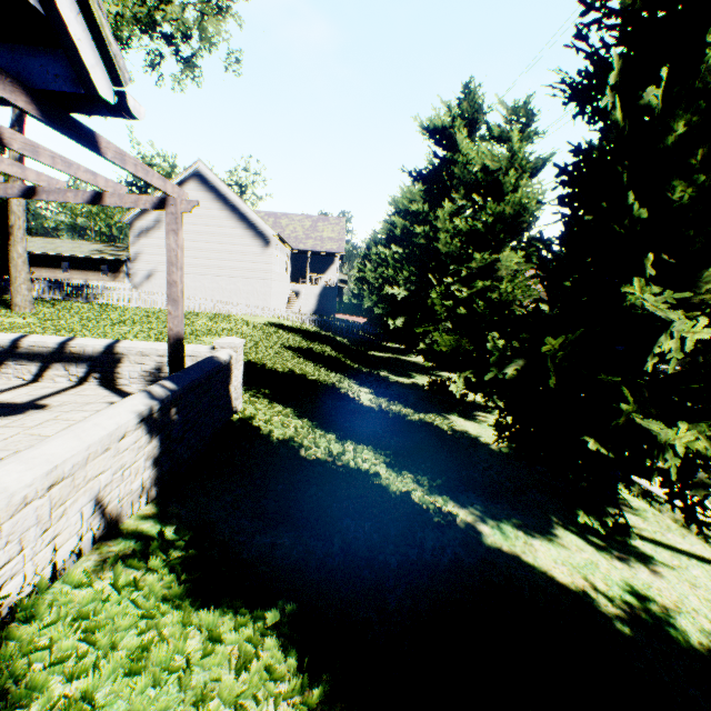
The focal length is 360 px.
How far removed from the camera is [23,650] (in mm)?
1815

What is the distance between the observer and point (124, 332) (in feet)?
45.3

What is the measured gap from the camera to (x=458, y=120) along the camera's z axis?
46.0ft

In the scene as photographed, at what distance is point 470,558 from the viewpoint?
13.9 feet

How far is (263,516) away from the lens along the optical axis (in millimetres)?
4094

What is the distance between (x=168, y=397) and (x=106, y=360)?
363cm

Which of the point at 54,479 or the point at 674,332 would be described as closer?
the point at 54,479

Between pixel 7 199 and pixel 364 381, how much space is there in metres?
34.9

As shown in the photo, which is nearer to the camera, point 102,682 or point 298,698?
point 102,682

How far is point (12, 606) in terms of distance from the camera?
6.83 feet

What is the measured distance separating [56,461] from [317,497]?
3.07 metres

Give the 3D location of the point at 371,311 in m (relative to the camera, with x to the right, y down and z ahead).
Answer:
(1.25, -3.40, 27.53)

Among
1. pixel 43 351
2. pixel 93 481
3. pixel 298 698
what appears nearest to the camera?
pixel 298 698

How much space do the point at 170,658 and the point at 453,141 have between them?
17.1m

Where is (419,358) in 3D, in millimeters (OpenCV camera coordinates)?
(3793, 165, 21109)

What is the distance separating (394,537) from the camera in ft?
13.8

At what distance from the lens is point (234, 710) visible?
1908 mm

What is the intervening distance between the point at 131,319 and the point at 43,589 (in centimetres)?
1783

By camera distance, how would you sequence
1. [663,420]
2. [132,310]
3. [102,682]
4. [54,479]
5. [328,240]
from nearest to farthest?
[102,682], [54,479], [663,420], [132,310], [328,240]

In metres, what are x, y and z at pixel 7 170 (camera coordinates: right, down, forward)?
(-3.86, -2.05, 3.94)

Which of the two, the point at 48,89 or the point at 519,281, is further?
the point at 519,281

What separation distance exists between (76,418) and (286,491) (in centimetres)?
317

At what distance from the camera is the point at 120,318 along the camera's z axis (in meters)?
17.2
